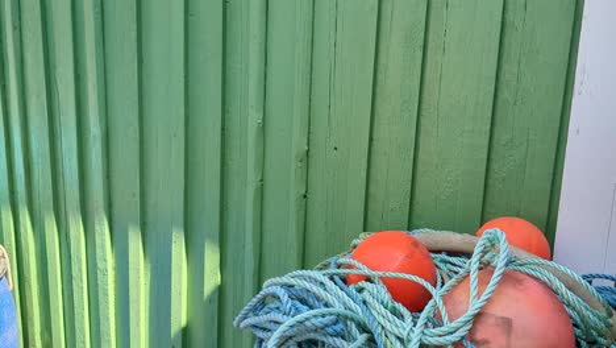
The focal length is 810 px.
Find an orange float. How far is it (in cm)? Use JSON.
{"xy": [399, 262], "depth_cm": 183.6}
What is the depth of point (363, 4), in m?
2.334
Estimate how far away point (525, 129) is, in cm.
222.4
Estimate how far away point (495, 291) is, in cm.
165.1
